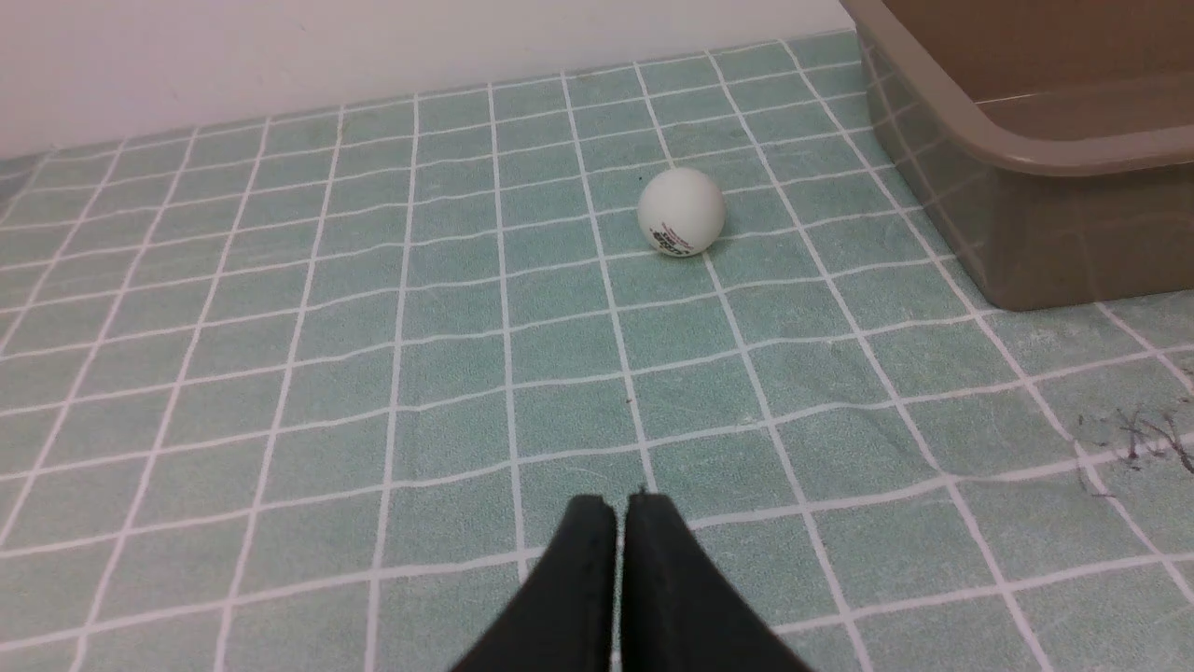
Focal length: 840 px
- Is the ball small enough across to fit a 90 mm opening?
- Yes.
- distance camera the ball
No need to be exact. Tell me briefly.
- About 351 mm.
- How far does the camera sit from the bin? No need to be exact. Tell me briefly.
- Estimated at 246 mm.
